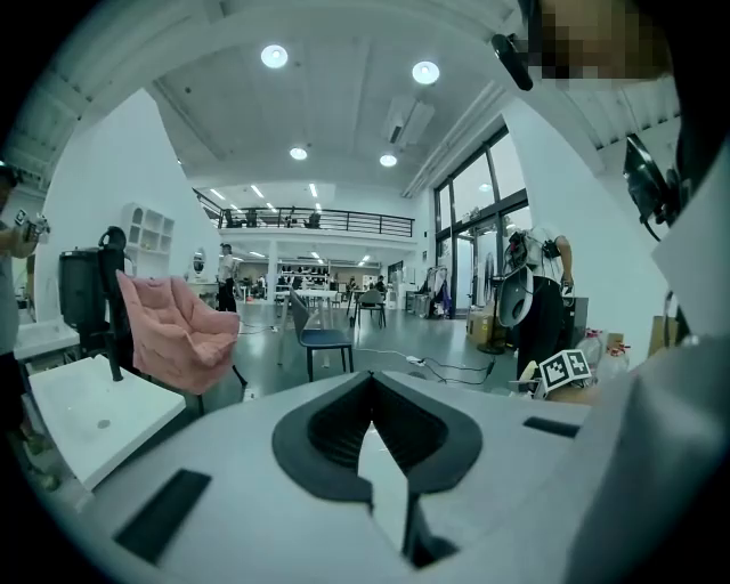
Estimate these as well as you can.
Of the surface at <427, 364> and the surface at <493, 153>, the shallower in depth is the surface at <427, 364>.
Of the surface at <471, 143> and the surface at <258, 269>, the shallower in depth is the surface at <471, 143>.
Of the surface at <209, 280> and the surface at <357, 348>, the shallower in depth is the surface at <357, 348>.
